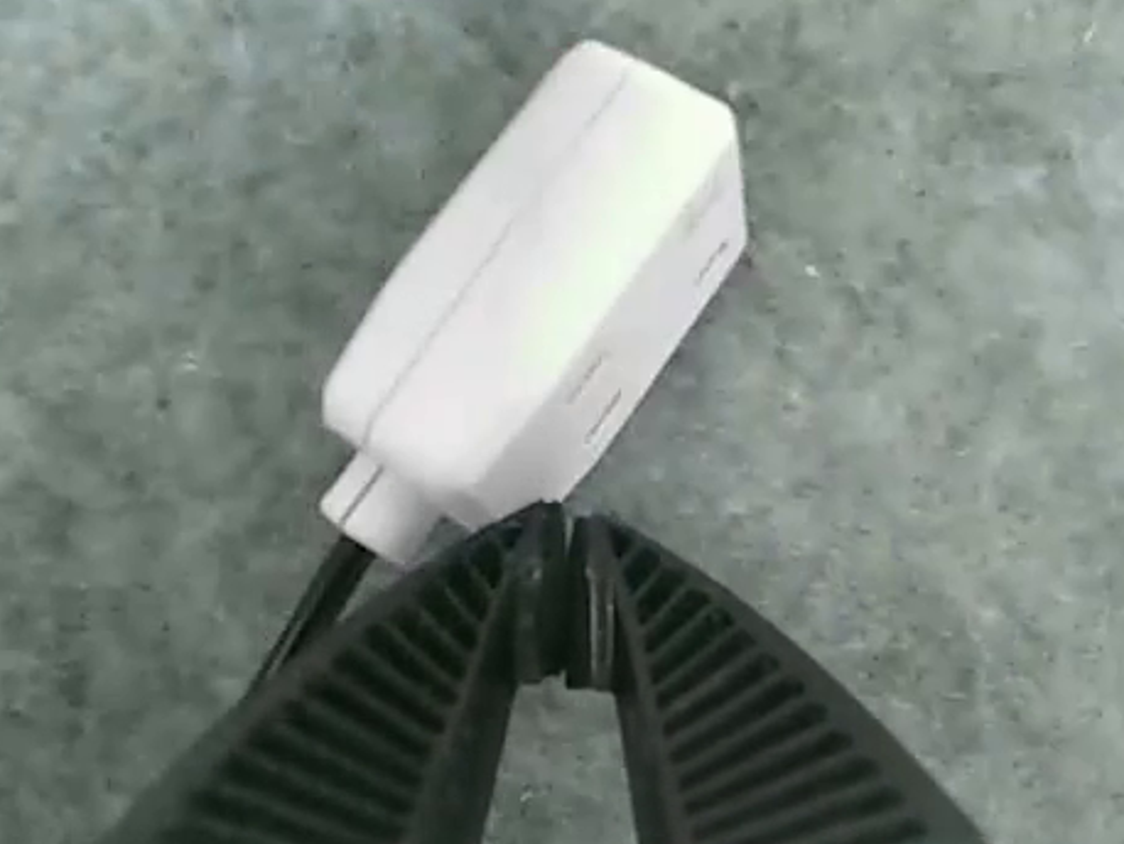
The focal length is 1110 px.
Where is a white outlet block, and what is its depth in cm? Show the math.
Location: (536, 293)
Edge pixels: (366, 546), (696, 88)
Size in pixels = √((696 - 366)² + (546 - 88)²) = 565 px
Physical size ≈ 6.4 cm
Depth = focal length · physical size / size in pixels = 1110 · 6.4 / 565 = 12.6 cm
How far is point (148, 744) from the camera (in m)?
0.13
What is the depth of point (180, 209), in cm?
13.6
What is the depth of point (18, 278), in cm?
13.2
